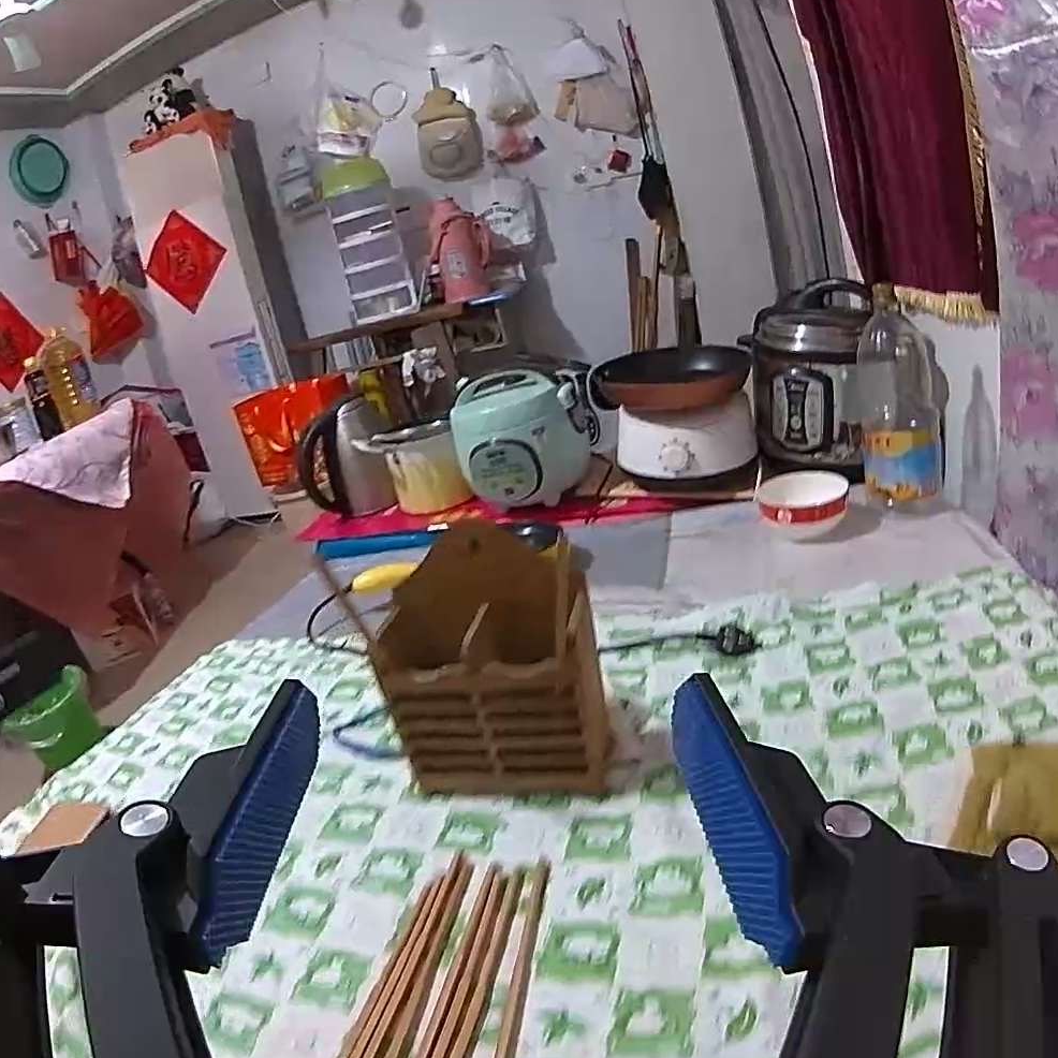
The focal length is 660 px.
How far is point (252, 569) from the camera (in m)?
2.39
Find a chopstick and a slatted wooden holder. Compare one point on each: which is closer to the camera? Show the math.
Chopstick: pixel (540, 876), depth ≈ 37.3 cm
Slatted wooden holder: pixel (486, 648), depth ≈ 44.2 cm
Comparison: 37.3 < 44.2
Closer to the camera: chopstick
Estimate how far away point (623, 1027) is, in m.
0.26
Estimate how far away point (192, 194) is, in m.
2.21
